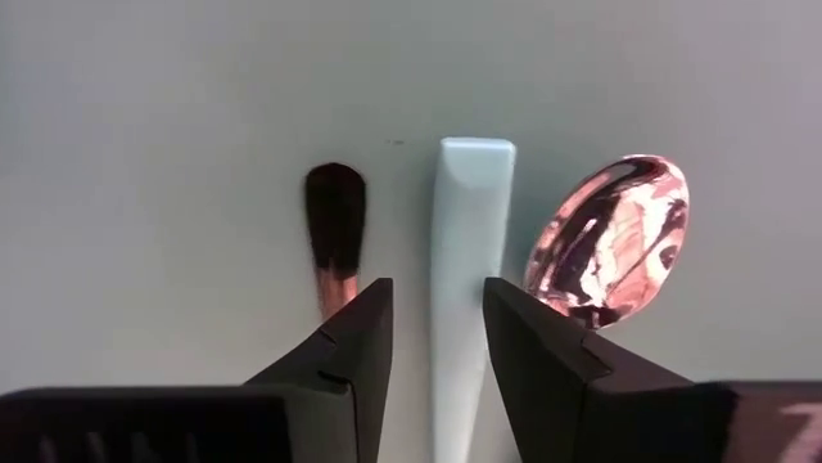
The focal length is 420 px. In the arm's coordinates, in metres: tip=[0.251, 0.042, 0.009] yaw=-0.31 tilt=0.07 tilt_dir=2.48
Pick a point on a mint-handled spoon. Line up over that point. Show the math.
Mint-handled spoon: pixel (472, 245)
Where the gripper would land: (448, 291)
Offset right in the image: about 0.006 m
Offset up in the image: about 0.014 m
Image right, in the arm's axes = (cos(yaw), sin(yaw)) = (cos(-0.31), sin(-0.31)) = (0.952, -0.305)
Image up, in the arm's axes = (-sin(yaw), cos(yaw)) = (0.305, 0.952)
Move = offset right * image right + offset up * image up = 0.006 * (0.952, -0.305) + 0.014 * (0.305, 0.952) = (0.010, 0.011) m
Target = tip + move = (0.251, 0.042) + (0.010, 0.011) = (0.261, 0.053) m
Distance to move = sqrt(0.010^2 + 0.011^2) = 0.015 m
Lined up before moving (within 0.02 m)? 0.015 < 0.02, so yes
